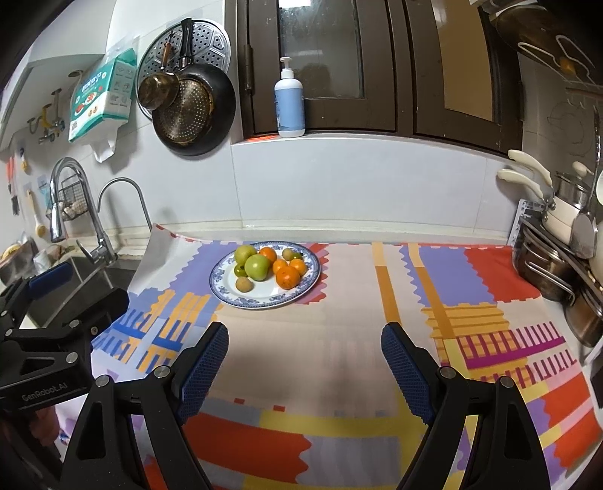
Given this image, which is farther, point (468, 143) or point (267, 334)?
point (468, 143)

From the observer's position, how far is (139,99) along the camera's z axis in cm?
30.3

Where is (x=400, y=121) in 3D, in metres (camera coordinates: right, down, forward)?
(0.218, -0.315, 0.429)

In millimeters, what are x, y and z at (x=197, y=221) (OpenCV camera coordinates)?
(-287, -102, 566)

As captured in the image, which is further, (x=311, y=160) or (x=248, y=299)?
(x=311, y=160)

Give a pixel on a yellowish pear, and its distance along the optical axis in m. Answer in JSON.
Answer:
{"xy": [245, 253], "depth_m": 0.451}

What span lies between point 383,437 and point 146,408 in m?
0.239

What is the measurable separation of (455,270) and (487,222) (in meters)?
0.187

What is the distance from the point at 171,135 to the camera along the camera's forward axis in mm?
402

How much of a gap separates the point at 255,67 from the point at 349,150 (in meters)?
0.310

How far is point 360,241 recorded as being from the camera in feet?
1.700

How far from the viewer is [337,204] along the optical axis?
49.7 centimetres

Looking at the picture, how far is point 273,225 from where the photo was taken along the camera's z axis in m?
0.544

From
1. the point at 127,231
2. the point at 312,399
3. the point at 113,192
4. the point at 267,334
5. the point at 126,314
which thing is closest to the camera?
the point at 312,399

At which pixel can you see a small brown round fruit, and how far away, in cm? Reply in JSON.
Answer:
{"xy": [242, 284], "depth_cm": 39.9}

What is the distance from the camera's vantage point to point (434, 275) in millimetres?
419

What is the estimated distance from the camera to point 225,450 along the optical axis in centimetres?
17.6

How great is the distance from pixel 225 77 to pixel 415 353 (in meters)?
0.533

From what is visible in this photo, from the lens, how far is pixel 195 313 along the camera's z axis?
1.199 ft
